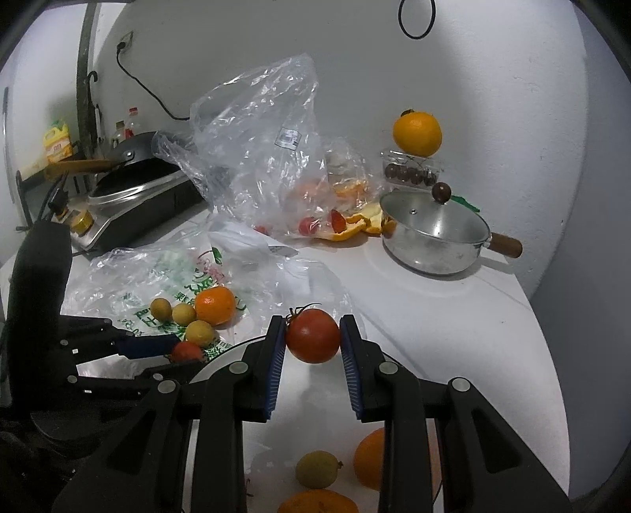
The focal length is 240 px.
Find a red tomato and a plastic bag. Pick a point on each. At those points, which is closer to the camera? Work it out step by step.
Red tomato: pixel (312, 337), depth ≈ 11.1 cm
Plastic bag: pixel (252, 154), depth ≈ 31.3 cm
Comparison: 11.1 < 31.3
Answer: red tomato
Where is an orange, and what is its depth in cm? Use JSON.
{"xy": [215, 305], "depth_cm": 21.0}
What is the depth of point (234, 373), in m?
0.07
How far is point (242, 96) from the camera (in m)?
0.27
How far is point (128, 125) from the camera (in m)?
0.54
